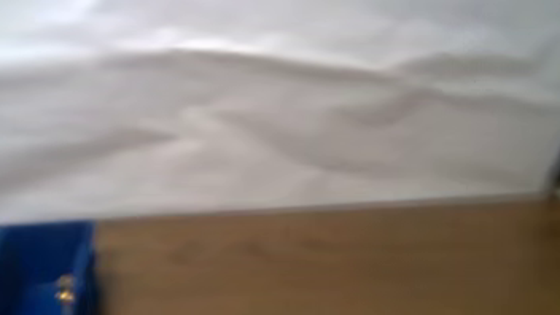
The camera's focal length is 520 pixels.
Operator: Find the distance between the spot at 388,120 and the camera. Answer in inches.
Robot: 26.7 in.
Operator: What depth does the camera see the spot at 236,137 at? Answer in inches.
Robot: 25.5 in.
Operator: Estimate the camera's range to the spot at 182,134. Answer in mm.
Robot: 634 mm.
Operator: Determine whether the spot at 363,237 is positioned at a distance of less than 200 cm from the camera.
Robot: Yes.
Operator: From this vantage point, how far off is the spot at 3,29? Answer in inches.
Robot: 21.6 in.
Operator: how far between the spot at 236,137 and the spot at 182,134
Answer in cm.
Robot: 6.7 cm.
